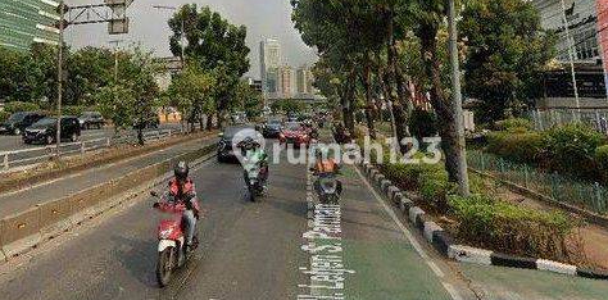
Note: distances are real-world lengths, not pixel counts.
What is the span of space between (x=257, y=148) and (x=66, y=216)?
5.01 meters

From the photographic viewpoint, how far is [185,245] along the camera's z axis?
702 cm

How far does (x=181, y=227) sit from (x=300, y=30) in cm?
2252

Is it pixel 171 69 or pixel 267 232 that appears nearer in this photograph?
pixel 267 232

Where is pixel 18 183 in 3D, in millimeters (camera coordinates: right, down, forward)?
(-8546, 1022, 13977)

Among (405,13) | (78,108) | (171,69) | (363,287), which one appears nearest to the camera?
(363,287)

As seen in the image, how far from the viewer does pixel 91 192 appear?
1070 cm

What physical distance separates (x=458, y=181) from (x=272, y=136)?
97.9 ft

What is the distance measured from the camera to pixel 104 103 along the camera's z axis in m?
25.0

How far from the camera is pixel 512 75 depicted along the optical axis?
82.1ft

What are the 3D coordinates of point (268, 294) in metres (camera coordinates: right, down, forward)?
(-0.45, 1.90, 5.86)

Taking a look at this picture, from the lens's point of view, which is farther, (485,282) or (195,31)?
(195,31)

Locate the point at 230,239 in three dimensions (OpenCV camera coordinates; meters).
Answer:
(-1.39, 1.70, 8.58)

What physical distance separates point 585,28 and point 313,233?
101 ft

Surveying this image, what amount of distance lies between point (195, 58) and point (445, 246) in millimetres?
37130

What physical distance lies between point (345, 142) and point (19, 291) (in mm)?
17855

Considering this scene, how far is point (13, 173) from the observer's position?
15565 millimetres

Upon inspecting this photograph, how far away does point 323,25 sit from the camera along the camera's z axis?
23.8m

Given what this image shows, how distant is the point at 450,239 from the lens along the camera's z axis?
8354 millimetres

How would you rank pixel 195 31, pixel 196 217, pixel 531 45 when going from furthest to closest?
pixel 195 31 > pixel 531 45 > pixel 196 217

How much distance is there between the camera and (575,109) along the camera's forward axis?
64.5 feet

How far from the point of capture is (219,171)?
1849 centimetres

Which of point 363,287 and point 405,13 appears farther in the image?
point 405,13
